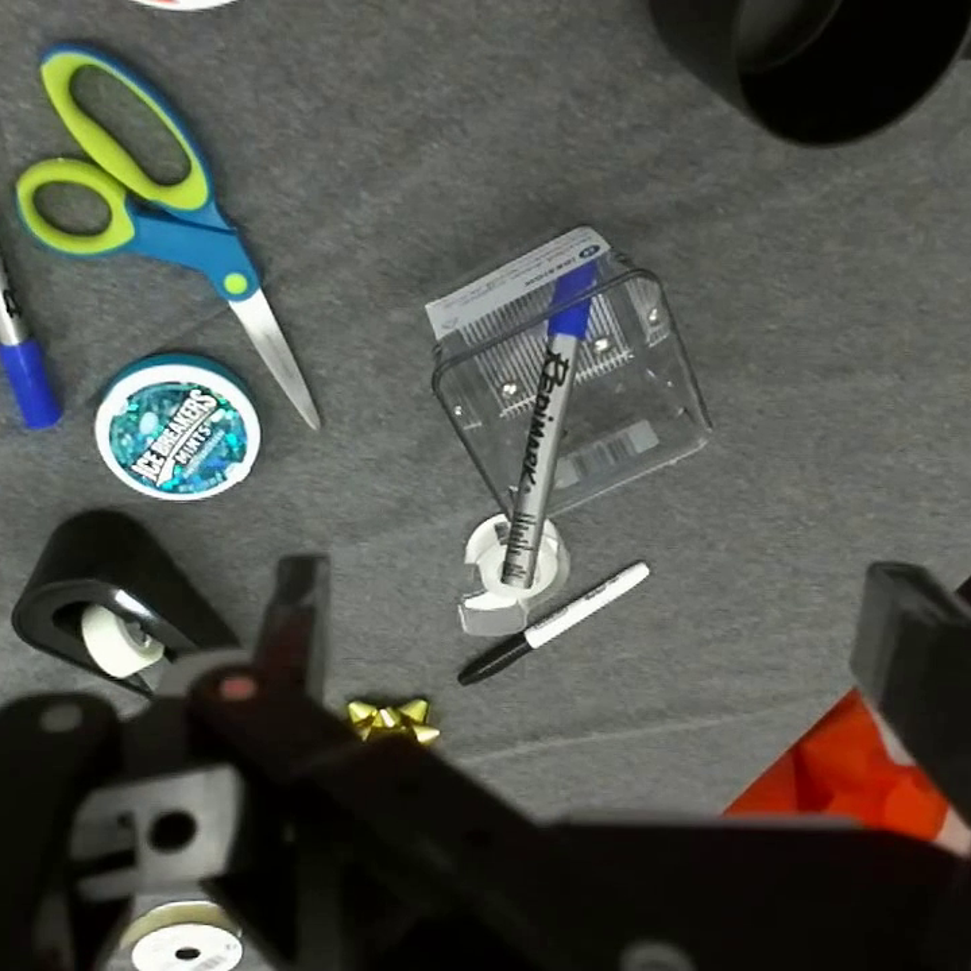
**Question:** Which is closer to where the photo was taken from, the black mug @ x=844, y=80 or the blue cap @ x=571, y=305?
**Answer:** the black mug

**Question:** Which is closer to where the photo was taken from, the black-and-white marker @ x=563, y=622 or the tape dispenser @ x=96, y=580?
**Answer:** the tape dispenser

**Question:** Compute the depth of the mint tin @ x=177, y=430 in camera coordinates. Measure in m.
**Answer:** 0.479 m

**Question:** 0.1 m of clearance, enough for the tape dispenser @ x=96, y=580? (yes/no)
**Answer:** yes

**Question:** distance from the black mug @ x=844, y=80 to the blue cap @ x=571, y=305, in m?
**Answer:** 0.135 m

